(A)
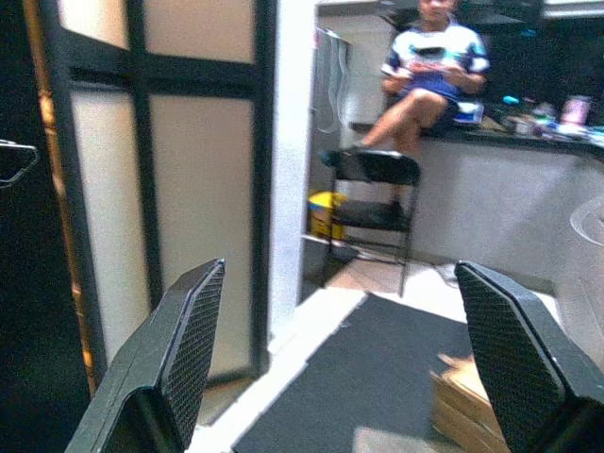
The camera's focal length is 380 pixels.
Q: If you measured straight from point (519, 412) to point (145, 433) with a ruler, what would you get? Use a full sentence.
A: distance from point (519, 412) to point (145, 433) is roughly 7.2 cm
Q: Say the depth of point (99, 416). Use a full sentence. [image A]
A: From the lens, point (99, 416) is about 6.2 cm away.
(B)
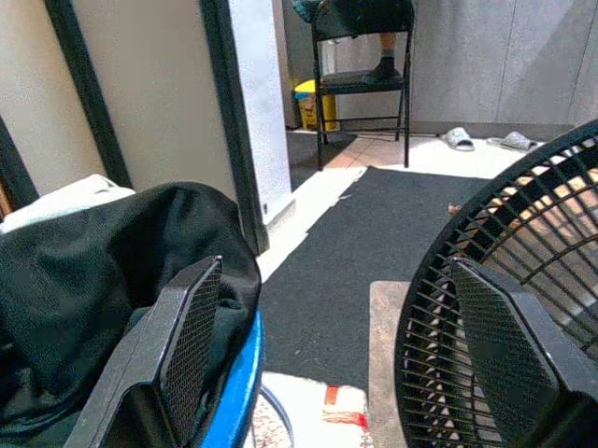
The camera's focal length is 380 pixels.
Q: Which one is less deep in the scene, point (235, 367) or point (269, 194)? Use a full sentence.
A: Of point (269, 194) and point (235, 367), the one nearer the lens is point (235, 367).
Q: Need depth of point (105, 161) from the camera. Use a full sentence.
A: The distance between the lens and point (105, 161) is 84.6 cm.
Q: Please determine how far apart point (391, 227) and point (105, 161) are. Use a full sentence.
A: The estimated distance from point (105, 161) to point (391, 227) is 81.9 cm.
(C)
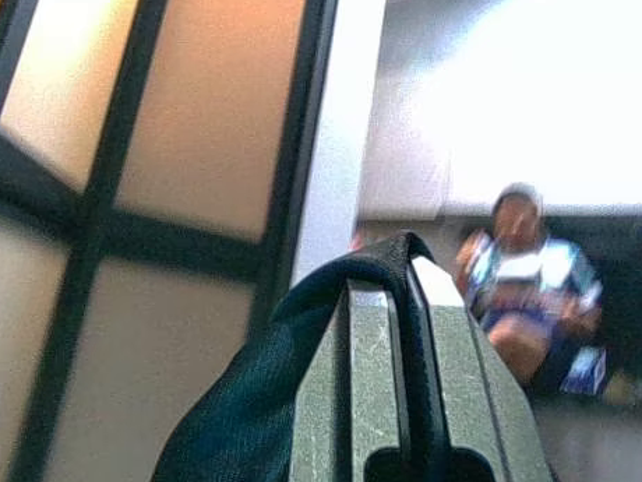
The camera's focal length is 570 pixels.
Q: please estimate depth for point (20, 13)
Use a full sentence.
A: The estimated depth of point (20, 13) from the camera is 57.9 cm.
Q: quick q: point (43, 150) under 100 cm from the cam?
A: yep
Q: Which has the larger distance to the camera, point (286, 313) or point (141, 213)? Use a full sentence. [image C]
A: Of point (286, 313) and point (141, 213), the camera is farther from point (141, 213).
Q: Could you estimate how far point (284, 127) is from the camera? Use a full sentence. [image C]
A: In camera coordinates, point (284, 127) has a depth of 99.7 cm.
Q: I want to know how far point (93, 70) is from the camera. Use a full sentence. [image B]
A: Looking through the camera, point (93, 70) is about 80.7 cm away.
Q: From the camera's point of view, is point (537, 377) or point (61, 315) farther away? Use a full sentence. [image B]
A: Between point (61, 315) and point (537, 377), the more distant from the lens is point (61, 315).
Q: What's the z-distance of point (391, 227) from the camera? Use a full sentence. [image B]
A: The scene depth at point (391, 227) is 119.8 cm.
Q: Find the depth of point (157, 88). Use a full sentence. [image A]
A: Measured from the camera, point (157, 88) is 88.9 cm away.
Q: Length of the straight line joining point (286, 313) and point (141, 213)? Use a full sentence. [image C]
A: The actual distance between point (286, 313) and point (141, 213) is close to 81.6 cm.
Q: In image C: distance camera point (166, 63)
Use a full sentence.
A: Point (166, 63) is at a depth of 90.3 cm.
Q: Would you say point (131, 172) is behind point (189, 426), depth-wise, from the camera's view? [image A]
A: yep
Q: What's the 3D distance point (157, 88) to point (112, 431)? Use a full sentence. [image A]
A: The actual distance between point (157, 88) and point (112, 431) is close to 94.8 cm.
